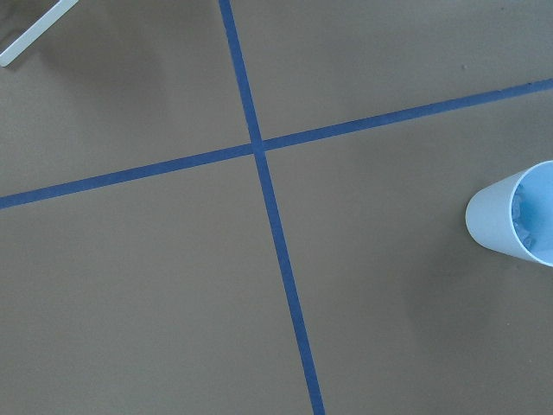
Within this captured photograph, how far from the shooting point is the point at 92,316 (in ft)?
1.131

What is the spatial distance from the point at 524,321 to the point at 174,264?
0.320 meters

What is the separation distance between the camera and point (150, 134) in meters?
0.356

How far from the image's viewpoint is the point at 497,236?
1.040 feet

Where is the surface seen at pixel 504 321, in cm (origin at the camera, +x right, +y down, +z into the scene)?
(20.6, 10.1, 36.4)

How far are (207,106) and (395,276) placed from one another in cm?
22.7

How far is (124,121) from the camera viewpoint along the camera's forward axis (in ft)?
1.167

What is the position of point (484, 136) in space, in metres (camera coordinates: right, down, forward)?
(0.192, -0.068, 0.373)

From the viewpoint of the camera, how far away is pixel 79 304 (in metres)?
0.345

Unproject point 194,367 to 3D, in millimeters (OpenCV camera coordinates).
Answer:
(-71, 136, 347)

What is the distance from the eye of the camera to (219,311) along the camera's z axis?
351 millimetres

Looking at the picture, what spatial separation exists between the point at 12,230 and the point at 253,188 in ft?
0.691

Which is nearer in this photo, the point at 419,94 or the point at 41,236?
the point at 41,236

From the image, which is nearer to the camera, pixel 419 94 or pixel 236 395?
pixel 236 395

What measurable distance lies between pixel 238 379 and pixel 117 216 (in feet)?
0.576

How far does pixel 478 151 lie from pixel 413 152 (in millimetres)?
61

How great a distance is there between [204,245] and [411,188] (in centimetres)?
19.4

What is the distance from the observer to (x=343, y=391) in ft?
1.157

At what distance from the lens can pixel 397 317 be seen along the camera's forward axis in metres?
0.359

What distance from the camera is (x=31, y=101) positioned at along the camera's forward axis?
352 millimetres
